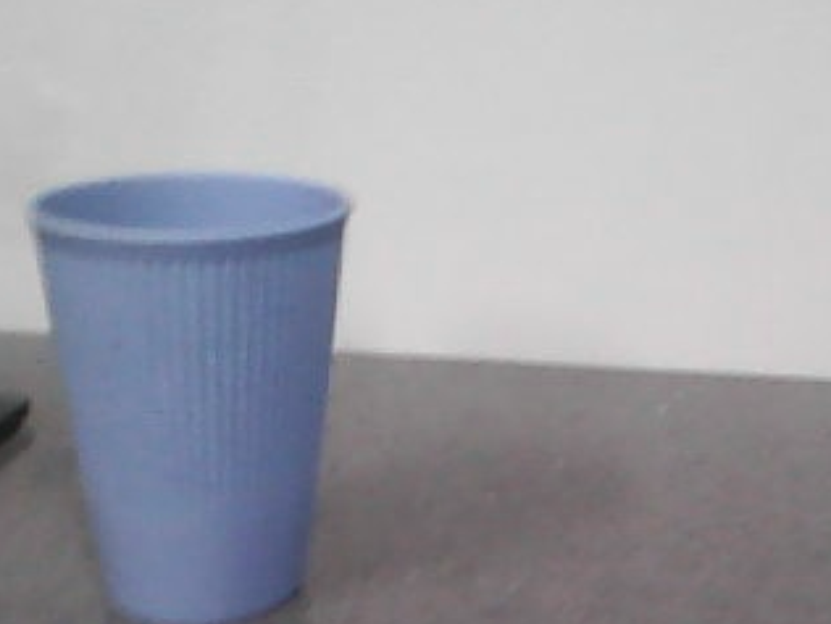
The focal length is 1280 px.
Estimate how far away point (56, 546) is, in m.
0.397
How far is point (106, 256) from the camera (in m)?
0.304
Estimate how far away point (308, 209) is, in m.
0.363
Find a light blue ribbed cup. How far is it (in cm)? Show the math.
Location: (188, 283)
Edge pixels: (69, 400), (324, 400)
Size in the image = 324 - 69 = 255 px
Physical size: about 6.5 cm
Depth = focal length * physical size / size in the image = 1280 * 6.5 / 255 = 32.6 cm
